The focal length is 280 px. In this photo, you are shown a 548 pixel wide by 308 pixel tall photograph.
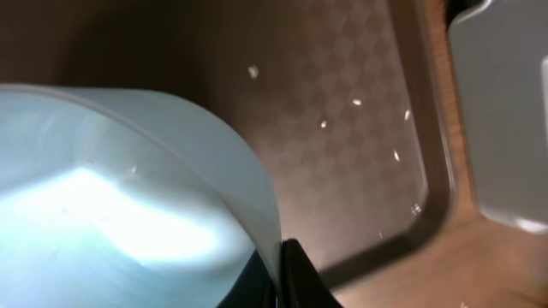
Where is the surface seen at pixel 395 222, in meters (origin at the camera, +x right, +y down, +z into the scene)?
(0.091, 0.053, 0.213)

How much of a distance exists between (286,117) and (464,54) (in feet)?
0.44

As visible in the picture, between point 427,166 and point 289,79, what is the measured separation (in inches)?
4.90

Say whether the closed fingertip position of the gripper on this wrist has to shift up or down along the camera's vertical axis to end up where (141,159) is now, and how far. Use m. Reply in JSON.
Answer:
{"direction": "up", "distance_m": 0.032}

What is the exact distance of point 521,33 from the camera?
159 millimetres

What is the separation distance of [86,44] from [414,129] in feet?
0.71

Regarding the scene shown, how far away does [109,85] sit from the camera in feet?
0.51

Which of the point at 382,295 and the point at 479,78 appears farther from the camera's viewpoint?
the point at 382,295

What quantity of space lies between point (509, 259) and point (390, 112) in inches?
7.42

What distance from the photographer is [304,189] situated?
19.2 cm

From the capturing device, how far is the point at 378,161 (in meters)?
0.20

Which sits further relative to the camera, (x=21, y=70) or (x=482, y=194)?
(x=482, y=194)

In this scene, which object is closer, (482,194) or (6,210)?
(6,210)

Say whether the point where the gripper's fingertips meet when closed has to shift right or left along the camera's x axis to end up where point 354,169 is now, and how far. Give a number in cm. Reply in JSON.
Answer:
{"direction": "right", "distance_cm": 5.7}

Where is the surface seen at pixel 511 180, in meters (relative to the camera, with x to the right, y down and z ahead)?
(0.166, 0.018, 0.193)

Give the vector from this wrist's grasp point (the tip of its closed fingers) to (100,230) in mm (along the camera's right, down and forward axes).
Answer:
(-83, 3, 37)

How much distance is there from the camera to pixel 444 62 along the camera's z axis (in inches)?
7.88

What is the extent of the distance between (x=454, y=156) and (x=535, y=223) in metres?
0.07

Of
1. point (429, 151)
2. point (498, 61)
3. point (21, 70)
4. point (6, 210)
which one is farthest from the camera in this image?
point (429, 151)

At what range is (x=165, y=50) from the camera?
159 mm

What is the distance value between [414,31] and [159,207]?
194 mm

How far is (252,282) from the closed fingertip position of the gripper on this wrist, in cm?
3.3

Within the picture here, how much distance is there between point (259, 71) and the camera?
17.2 centimetres

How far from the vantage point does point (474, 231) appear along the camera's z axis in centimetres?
23.5

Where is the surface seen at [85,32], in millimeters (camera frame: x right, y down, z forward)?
(-104, -67, 150)

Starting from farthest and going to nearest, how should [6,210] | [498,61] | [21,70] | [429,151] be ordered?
[429,151] → [498,61] → [21,70] → [6,210]

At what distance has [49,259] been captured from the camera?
11.9 cm
